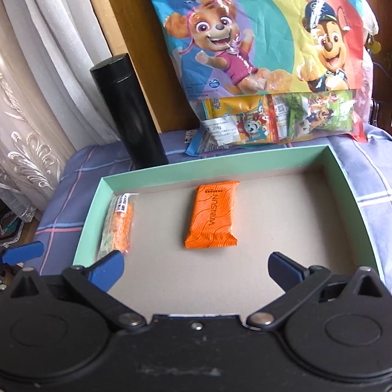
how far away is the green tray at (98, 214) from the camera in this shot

341 millimetres

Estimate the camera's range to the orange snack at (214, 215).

298 millimetres

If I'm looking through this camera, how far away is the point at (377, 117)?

528 millimetres

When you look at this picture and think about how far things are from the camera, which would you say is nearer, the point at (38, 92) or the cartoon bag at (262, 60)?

the cartoon bag at (262, 60)

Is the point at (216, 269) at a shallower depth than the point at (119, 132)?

yes

